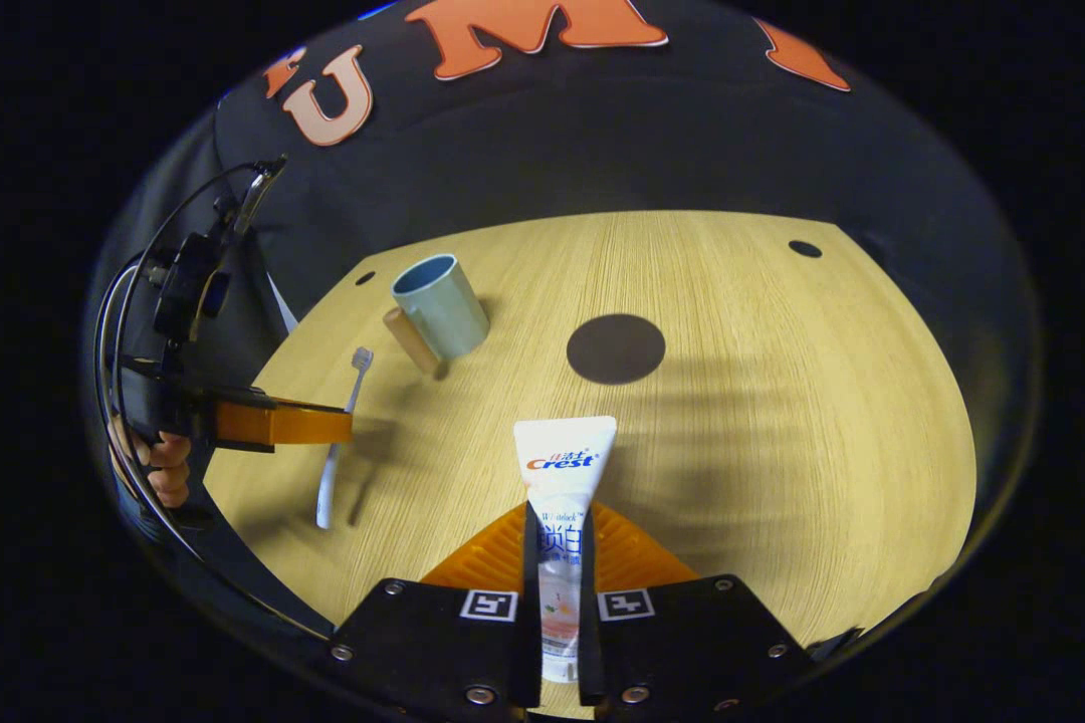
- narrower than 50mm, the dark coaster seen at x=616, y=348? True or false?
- False.
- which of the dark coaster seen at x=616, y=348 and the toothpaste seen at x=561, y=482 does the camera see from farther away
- The dark coaster.
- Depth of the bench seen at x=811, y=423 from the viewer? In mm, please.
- 208mm.
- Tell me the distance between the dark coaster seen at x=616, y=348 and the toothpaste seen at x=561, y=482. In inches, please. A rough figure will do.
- 8in.
